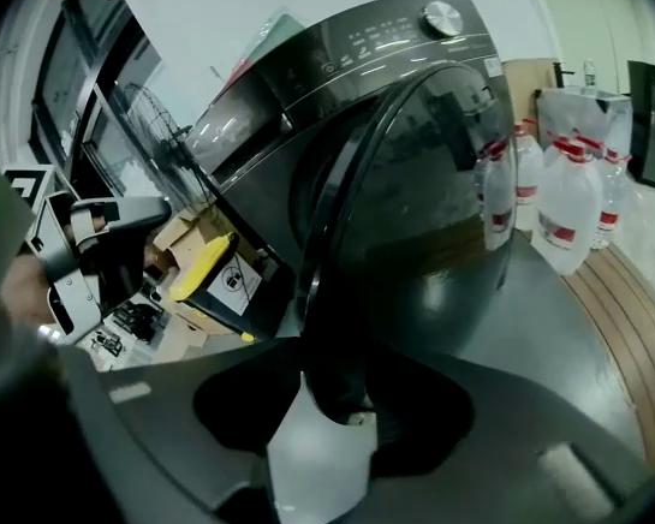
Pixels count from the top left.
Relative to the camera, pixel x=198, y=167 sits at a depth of 30.3 in.
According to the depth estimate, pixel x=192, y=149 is 10.6 in from the camera.
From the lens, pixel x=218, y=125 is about 9.4 in away.
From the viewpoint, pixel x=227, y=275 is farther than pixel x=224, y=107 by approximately 22.7 in.
